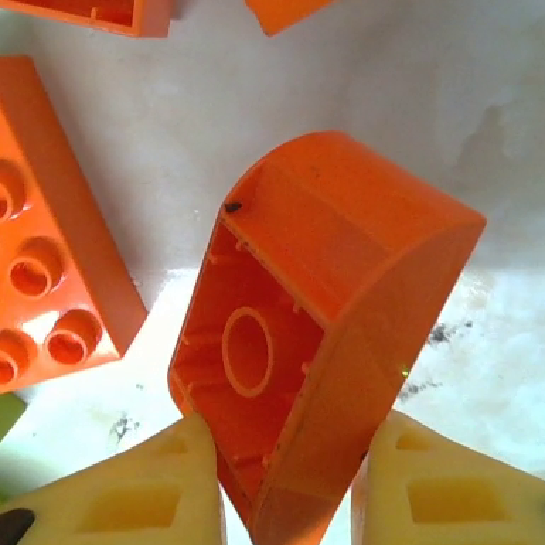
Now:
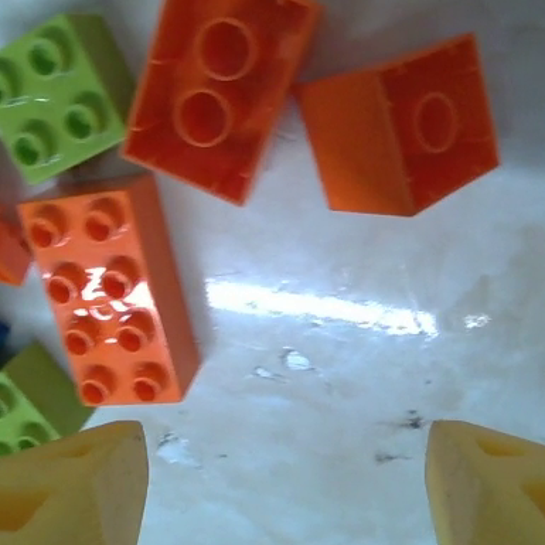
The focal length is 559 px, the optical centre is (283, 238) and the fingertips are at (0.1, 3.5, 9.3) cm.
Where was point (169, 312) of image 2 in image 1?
[78, 231]
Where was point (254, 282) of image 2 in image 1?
[194, 184]
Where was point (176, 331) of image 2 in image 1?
[95, 259]
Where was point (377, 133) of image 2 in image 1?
out of view
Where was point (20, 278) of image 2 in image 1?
out of view
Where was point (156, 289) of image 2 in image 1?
[53, 201]
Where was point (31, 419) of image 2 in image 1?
out of view
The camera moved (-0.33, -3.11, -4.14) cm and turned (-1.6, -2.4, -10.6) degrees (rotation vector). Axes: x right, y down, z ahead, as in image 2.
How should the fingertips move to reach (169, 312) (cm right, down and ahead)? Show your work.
Match in image 1: (78, 231)
Lens distortion: small
Corrected for the turn = (78, 231) rotated by (1.6, 2.4, 10.6) degrees = (110, 181)
Disparity in y = 181 − 312 = -131 px
Pixels from centre = 181 − 238 = -57 px
Depth = (focal length × move down − pixels from centre × move ahead) / disparity = (559 × (-3.11) − (-57) × (-4.14)) / (-131) = (-1738.49 − 235.98) / (-131) = -1974.47 / (-131) = 15.1 cm
Right of the camera = (x − centre x) × depth / focal length = (169 − 283) × 15.1 / 559 = -3.1 cm
Down from the camera = (y − centre y) × depth / focal length = (312 − 238) × 15.1 / 559 = 2.0 cm
From the fingertips = (right, down, depth) − fingertips = (-3.1, 2.0, 15.1) − (0.1, 3.5, 9.3) = (-3.2, -1.5, 5.8) cm
Between the fingers? no
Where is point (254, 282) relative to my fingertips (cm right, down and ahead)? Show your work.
Match in image 1: (194, 184)
Lens distortion: small
Corrected for the turn = (194, 184) rotated by (1.6, 2.4, 10.6) degrees = (230, 155)
Disparity in y = 155 − 282 = -127 px
Pixels from centre = 155 − 238 = -83 px
Depth = (focal length × move down − pixels from centre × move ahead) / disparity = (559 × (-3.11) − (-83) × (-4.14)) / (-127) = (-1738.49 − 343.62) / (-127) = -2082.11 / (-127) = 16.4 cm
Right of the camera = (x − centre x) × depth / focal length = (254 − 283) × 16.4 / 559 = -0.9 cm
Down from the camera = (y − centre y) × depth / focal length = (282 − 238) × 16.4 / 559 = 1.3 cm
From the fingertips = (right, down, depth) − fingertips = (-0.9, 1.3, 16.4) − (0.1, 3.5, 9.3) = (-1.0, -2.2, 7.1) cm
Between the fingers? no
